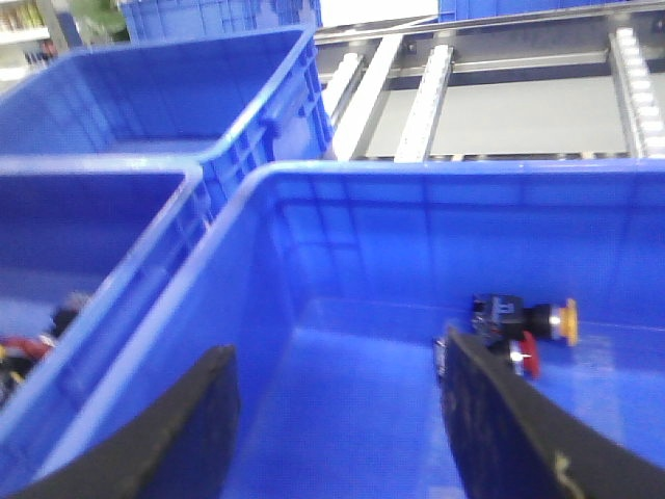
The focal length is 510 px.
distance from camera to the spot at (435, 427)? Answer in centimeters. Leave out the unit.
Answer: 40.2
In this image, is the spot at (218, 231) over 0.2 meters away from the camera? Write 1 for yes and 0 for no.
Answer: 1
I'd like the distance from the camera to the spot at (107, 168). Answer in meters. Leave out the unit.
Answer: 0.484
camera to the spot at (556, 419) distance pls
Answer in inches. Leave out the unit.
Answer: 3.1
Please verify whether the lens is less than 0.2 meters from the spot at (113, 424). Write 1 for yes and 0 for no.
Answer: 0
